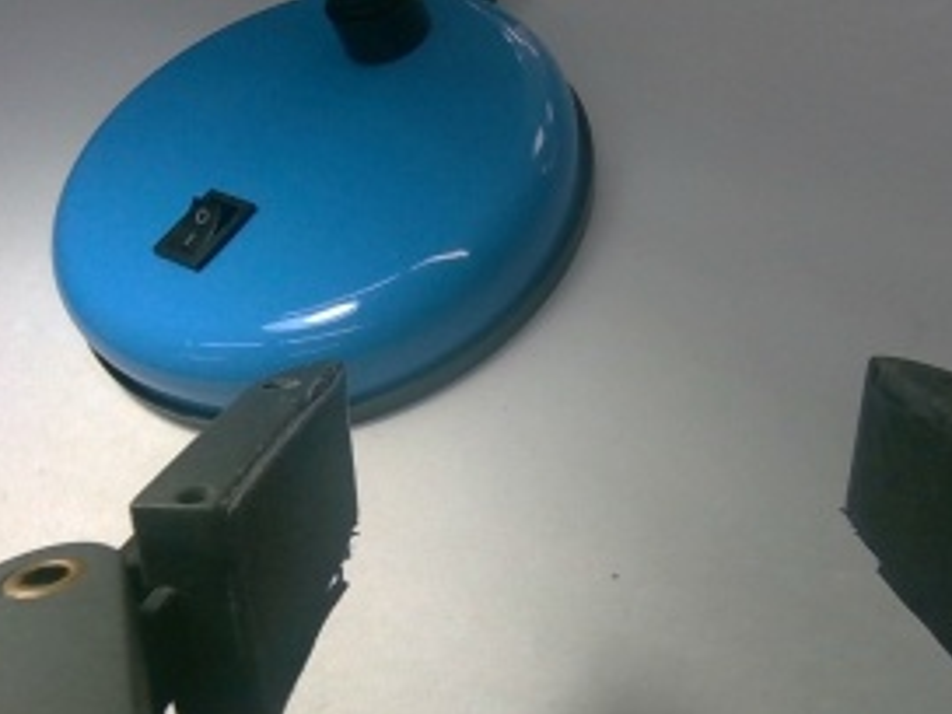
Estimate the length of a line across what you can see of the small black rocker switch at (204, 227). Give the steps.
Physical span: about 2.0 cm
Edge pixels: (172, 260), (233, 198)
Apparent span = sqrt((233 - 172)^2 + (260 - 198)^2) = 87 px
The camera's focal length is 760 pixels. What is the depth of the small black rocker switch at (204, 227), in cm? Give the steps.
Depth = focal length * physical span / apparent span = 760 * 2.0 / 87 = 17.5 cm
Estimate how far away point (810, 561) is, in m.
0.14
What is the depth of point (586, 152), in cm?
19.4
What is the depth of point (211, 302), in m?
0.17
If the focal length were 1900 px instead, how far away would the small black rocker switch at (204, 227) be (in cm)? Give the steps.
Depth = focal length * physical span / apparent span = 1900 * 2.0 / 87 = 43.7 cm
